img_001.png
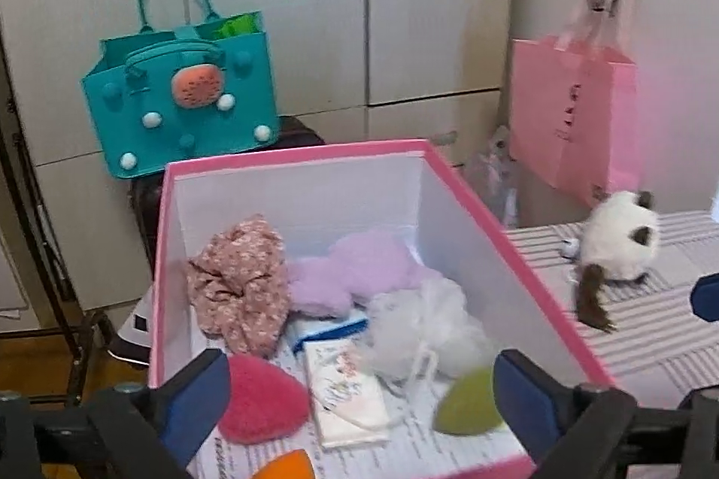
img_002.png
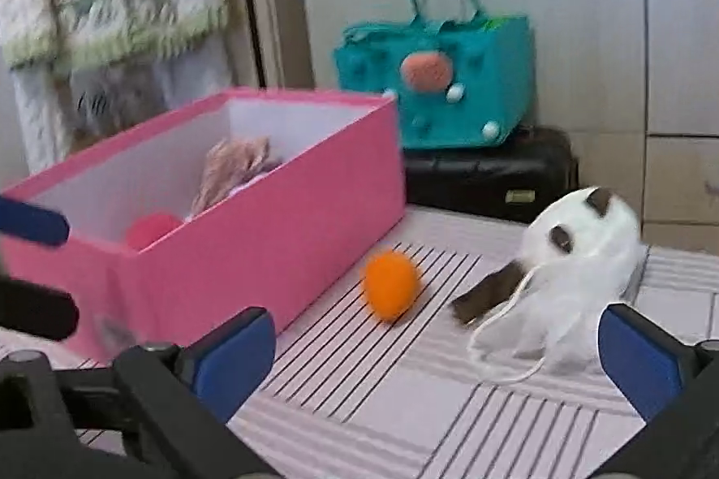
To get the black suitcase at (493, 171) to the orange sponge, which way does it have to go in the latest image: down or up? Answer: Down
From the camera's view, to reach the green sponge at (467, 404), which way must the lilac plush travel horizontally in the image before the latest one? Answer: Right
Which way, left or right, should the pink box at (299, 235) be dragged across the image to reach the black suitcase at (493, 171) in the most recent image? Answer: Right
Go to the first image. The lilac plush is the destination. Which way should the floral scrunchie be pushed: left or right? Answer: Right
